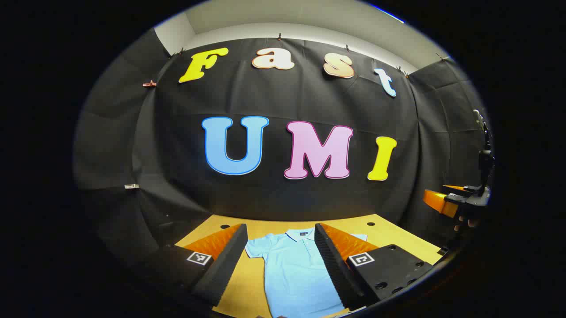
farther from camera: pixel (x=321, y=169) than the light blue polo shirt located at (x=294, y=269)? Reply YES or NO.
YES
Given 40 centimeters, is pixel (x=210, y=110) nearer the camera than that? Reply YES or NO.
NO
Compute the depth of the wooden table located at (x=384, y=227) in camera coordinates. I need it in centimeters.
56.4
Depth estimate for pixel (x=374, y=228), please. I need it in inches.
23.1
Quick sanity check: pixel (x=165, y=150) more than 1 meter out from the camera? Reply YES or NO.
NO
